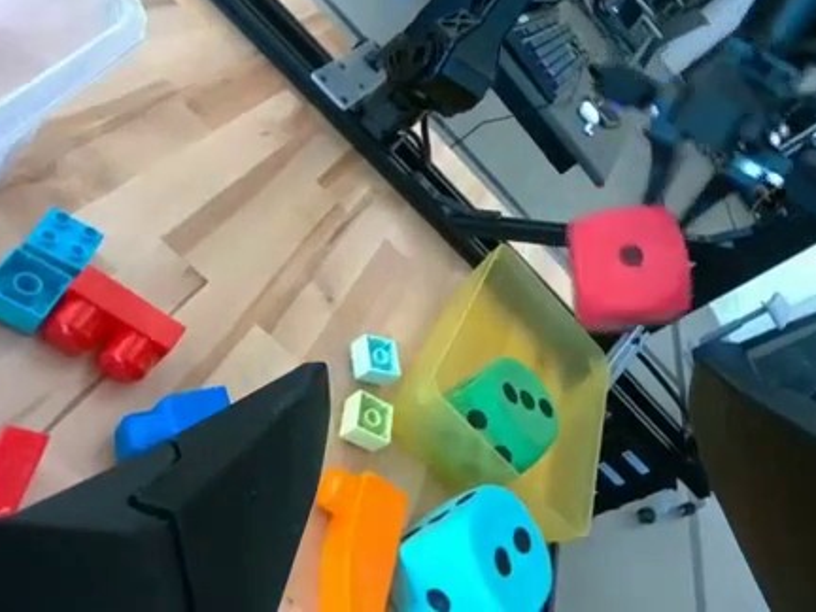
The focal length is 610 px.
Find the depth of the red die at [631, 269].
a) 72 cm b) 27 cm c) 119 cm d) 44 cm
d) 44 cm
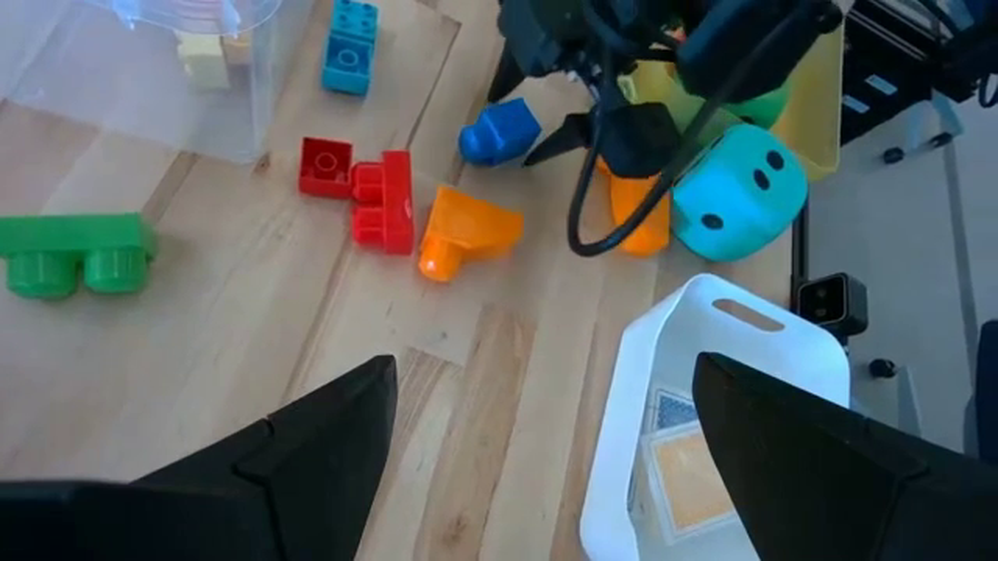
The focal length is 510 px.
Find the depth of the green block at [99, 242].
a) 57 cm b) 122 cm c) 262 cm d) 26 cm
d) 26 cm
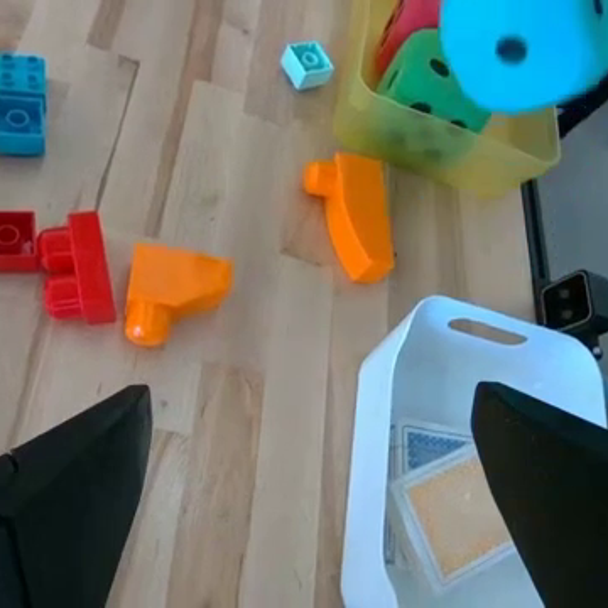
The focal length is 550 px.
Find the depth of the orange block at [347, 179].
a) 17 cm b) 65 cm c) 41 cm d) 26 cm
c) 41 cm
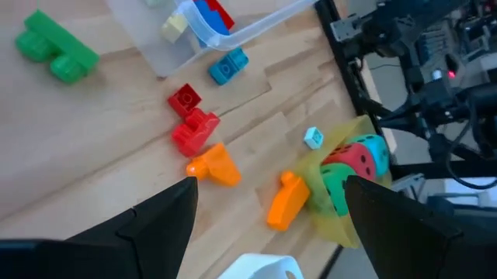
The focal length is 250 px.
Find the depth of the orange block at [292, 196].
a) 63 cm b) 43 cm
b) 43 cm
